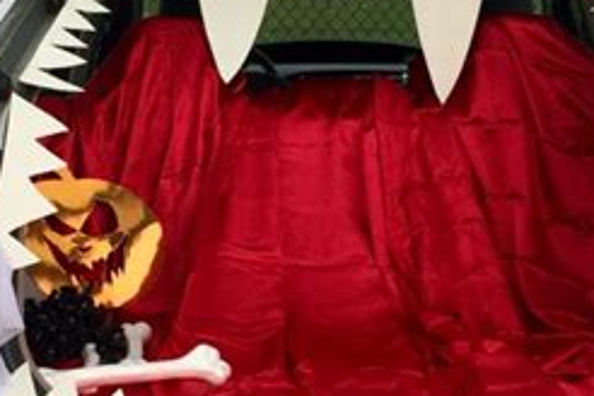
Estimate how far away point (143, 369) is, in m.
2.54
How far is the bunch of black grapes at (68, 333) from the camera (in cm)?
265.8
